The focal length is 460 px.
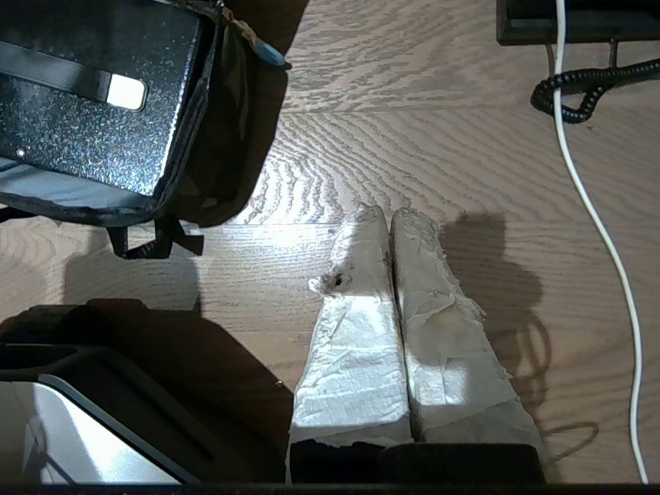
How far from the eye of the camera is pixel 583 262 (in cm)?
53.8

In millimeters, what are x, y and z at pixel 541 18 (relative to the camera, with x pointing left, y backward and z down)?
(-221, -471, -239)

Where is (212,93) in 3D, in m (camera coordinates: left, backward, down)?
(0.100, -0.399, -0.132)

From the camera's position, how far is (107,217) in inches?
16.50

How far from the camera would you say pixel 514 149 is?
0.53 metres

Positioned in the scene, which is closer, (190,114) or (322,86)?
(190,114)

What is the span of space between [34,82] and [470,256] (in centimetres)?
47.4

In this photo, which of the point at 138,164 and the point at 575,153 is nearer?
the point at 138,164

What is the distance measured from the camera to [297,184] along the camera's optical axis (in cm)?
55.7

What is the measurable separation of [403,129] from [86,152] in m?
0.33

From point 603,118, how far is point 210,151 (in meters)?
0.44

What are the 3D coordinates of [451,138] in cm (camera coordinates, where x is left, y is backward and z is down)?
(-14.4, -53.7, -12.8)

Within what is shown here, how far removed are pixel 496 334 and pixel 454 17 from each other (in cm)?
37.7

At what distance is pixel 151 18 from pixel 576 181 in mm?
474

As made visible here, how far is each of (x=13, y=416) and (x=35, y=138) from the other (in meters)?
0.24

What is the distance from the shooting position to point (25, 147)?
1.398 feet

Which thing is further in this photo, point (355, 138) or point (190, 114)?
point (355, 138)

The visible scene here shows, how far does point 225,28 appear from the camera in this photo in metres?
0.39

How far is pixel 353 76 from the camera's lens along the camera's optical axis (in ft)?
1.77

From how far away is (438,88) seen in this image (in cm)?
53.4

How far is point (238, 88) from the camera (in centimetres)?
44.6
